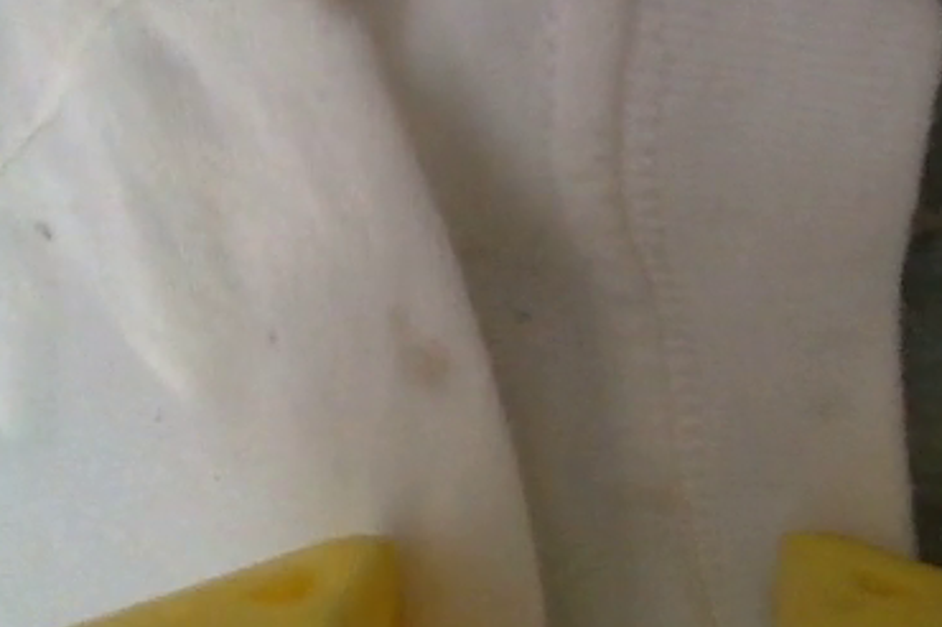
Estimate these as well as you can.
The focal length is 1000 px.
How much higher or lower than the tool line is the stitched hem seen at (650,240), as seen by the wrist camera?
Answer: 3 cm up
